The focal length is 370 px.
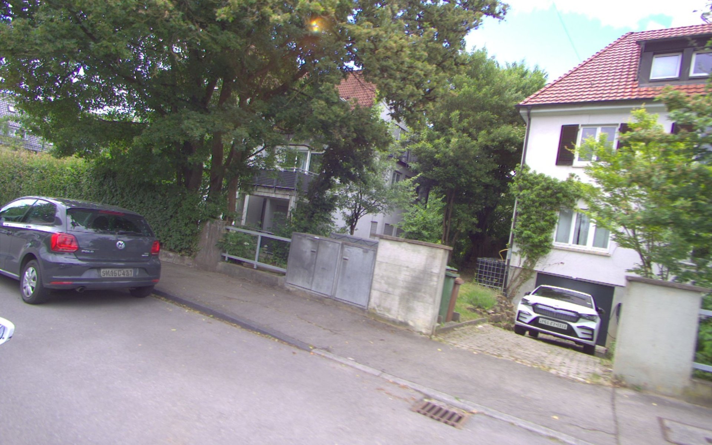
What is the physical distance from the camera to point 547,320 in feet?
29.3

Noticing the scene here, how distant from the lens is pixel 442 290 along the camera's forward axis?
6.07 meters

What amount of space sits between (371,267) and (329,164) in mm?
4342

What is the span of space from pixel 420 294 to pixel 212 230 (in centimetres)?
546

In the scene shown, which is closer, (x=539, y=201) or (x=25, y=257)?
(x=25, y=257)

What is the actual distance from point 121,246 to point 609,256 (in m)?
14.4

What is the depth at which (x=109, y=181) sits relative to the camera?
35.7 feet

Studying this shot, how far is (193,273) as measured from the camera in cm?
851

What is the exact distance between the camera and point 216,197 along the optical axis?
30.3 ft

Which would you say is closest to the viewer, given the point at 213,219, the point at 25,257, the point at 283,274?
the point at 25,257

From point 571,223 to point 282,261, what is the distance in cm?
1097

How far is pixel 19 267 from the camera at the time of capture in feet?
16.6

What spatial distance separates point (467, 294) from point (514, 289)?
3.37 m

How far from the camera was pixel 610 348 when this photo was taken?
1149cm

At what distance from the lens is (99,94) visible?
10457mm

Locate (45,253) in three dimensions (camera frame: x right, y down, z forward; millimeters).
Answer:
(-4124, 266, 4829)

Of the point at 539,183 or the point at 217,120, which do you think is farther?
the point at 539,183

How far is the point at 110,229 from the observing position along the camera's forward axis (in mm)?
5223

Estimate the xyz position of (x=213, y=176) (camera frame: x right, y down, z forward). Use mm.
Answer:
(-3819, -1423, 9726)

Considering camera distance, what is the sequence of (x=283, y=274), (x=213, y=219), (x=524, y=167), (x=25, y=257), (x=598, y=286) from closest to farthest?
1. (x=25, y=257)
2. (x=283, y=274)
3. (x=213, y=219)
4. (x=598, y=286)
5. (x=524, y=167)

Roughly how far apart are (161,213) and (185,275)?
239 centimetres

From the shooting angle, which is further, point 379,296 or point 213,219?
point 213,219

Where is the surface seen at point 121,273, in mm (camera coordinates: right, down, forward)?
(-3465, 575, 5377)
